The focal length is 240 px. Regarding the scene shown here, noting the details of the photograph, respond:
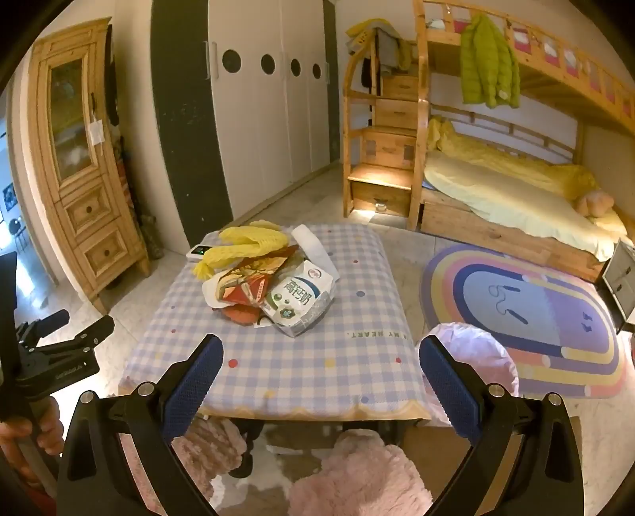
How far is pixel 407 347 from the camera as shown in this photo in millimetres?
340

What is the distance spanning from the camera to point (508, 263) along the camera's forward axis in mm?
1121

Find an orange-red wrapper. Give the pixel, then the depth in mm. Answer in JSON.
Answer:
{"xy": [246, 285], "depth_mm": 355}

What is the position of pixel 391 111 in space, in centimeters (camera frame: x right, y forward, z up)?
(57.9, 163.9, 130.7)

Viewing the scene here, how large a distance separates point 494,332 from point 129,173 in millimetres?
2138

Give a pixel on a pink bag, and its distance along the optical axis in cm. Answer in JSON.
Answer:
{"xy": [472, 357], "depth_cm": 52.1}

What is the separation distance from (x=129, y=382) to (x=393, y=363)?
0.423m

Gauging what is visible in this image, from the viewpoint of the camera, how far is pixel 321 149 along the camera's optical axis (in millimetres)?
2314

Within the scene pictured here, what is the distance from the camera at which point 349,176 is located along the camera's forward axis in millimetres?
1462

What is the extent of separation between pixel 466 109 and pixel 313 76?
1.585 metres

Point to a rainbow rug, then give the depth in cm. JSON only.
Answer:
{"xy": [528, 317], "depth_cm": 81.3}

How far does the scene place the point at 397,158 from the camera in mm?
1536

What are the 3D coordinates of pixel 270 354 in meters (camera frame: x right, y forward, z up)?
(-0.072, 0.332, -0.120)

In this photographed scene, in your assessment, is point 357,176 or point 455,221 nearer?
point 455,221

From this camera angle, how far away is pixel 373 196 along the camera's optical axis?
5.157 feet

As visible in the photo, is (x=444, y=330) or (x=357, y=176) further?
(x=357, y=176)

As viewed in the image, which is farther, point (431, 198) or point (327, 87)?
point (327, 87)

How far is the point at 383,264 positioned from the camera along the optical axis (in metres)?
0.510

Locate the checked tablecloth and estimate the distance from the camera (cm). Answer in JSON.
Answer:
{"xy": [318, 368], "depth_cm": 31.1}

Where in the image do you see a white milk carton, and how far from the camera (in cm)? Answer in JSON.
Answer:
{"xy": [298, 301], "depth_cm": 36.0}

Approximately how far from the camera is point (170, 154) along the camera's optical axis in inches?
37.27

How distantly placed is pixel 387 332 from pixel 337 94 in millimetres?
2780
